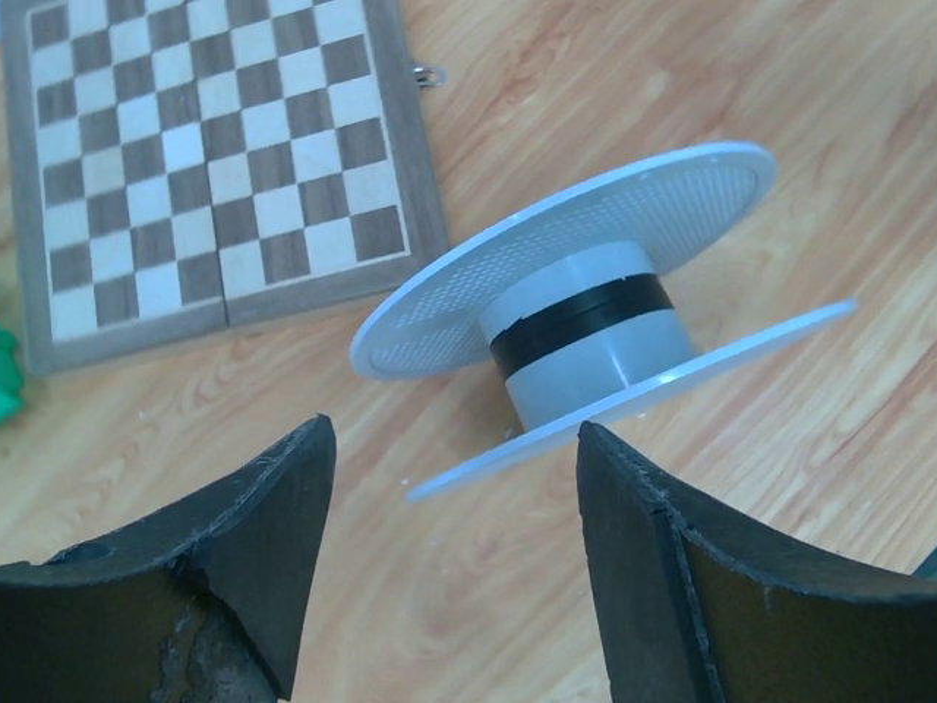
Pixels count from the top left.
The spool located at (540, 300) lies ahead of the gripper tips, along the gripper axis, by 9.4 centimeters.
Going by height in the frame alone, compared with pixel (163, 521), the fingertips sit higher.
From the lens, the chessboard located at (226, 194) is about 40.6 centimeters away.
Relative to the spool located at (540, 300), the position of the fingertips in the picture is lower.
